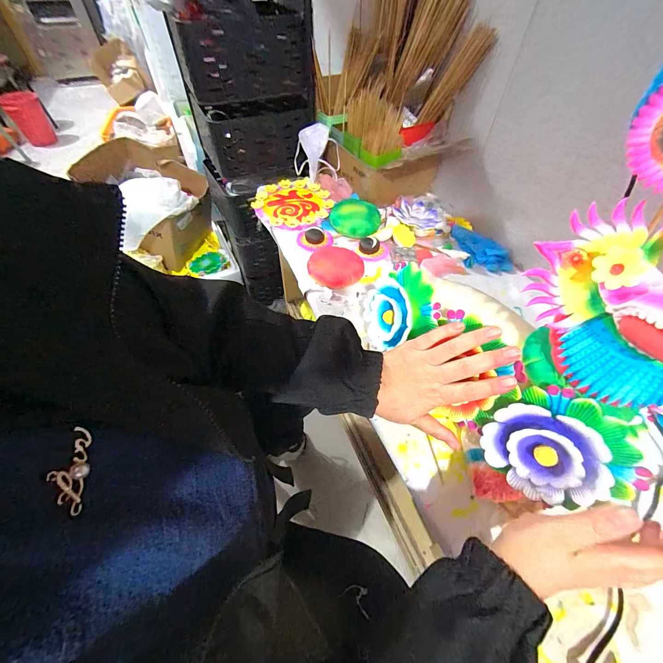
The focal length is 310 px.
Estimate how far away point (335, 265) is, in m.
0.607
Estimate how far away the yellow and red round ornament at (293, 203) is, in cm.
77.0
